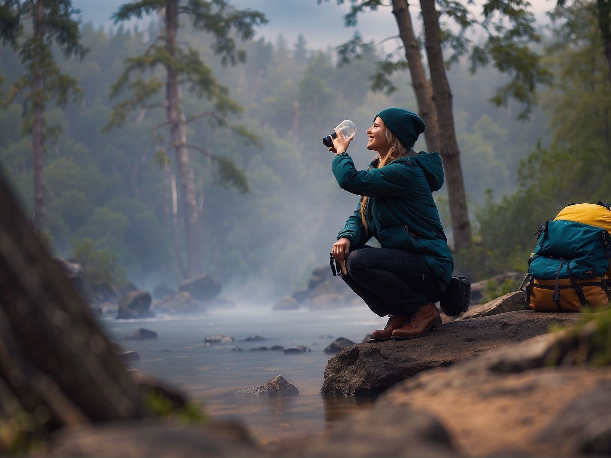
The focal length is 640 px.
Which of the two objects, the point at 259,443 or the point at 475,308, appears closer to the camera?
the point at 259,443

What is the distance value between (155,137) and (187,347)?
70.4 feet

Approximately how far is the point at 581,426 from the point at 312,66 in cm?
5973

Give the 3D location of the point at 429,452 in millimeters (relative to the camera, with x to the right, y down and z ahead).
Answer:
(256, 461, 1330)

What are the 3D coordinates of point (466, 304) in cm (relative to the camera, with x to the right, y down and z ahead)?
(102, 48, 406)

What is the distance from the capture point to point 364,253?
3.88m

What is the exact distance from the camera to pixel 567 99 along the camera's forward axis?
24943 millimetres

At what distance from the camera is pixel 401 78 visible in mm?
69520

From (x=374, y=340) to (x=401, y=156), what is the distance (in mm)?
1191

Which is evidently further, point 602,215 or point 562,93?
point 562,93

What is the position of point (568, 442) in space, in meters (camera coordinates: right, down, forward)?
(0.59, 0.48, 1.43)

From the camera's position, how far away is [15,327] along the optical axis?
149 centimetres

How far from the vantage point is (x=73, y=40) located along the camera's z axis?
20.7 metres

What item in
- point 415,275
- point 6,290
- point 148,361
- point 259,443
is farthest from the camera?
point 148,361

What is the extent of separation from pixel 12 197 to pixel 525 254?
1165 cm

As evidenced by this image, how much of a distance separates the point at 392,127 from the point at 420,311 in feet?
3.85

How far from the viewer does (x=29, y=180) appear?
43859 millimetres

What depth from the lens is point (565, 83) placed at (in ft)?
89.5

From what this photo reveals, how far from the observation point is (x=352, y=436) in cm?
146

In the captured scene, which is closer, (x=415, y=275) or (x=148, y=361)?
(x=415, y=275)

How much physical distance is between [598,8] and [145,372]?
992 centimetres

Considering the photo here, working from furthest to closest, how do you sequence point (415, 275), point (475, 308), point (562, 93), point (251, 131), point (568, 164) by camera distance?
1. point (251, 131)
2. point (562, 93)
3. point (568, 164)
4. point (475, 308)
5. point (415, 275)

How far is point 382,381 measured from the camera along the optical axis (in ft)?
12.3
